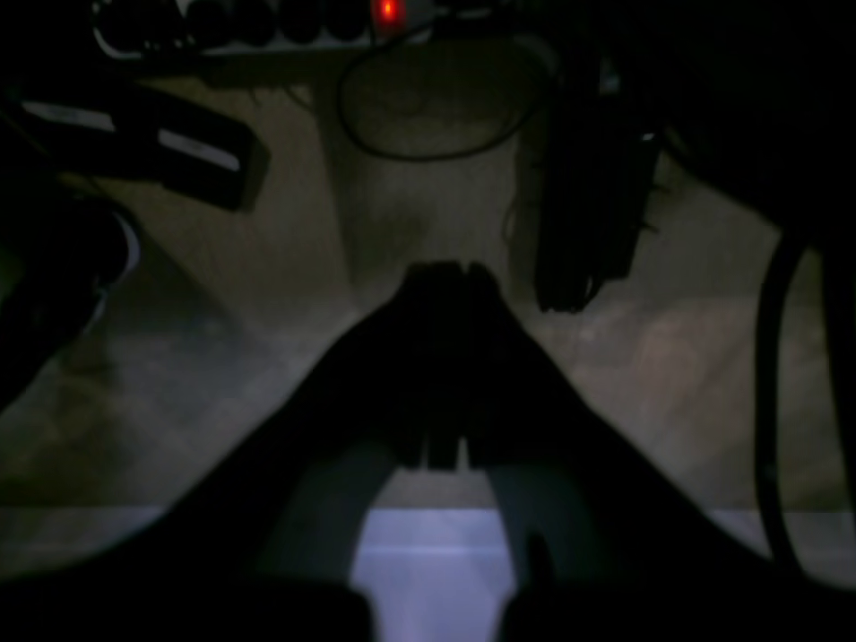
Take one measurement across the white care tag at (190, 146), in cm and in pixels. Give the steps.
Physical size ~ 9.8 cm
Opposite edges: (158, 135), (240, 165)
Apparent size = sqrt((240 - 158)**2 + (165 - 135)**2) = 87 px
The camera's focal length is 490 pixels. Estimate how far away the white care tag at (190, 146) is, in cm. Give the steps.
Distance from the camera = focal length * physical size / apparent size = 490 * 9.8 / 87 = 55.2 cm
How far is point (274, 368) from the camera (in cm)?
85.9
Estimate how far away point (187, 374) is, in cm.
88.8
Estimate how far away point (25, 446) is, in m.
1.083
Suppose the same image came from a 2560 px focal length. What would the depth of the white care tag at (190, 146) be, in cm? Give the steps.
Distance from the camera = focal length * physical size / apparent size = 2560 * 9.8 / 87 = 288.4 cm
